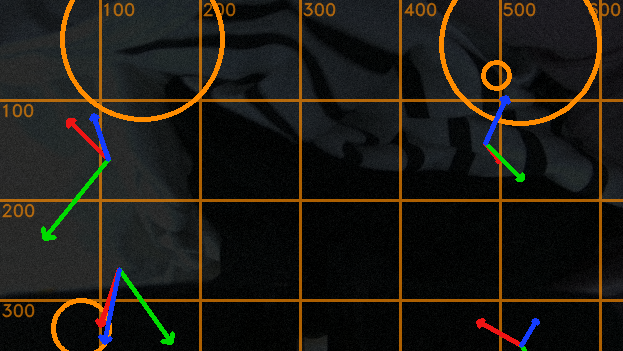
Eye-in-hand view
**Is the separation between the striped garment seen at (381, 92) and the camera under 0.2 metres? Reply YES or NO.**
YES

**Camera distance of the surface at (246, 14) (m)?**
0.102 metres

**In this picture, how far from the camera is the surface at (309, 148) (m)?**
0.117 metres

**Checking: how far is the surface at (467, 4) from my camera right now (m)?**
0.098 metres

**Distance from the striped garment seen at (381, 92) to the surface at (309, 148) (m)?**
0.025 metres

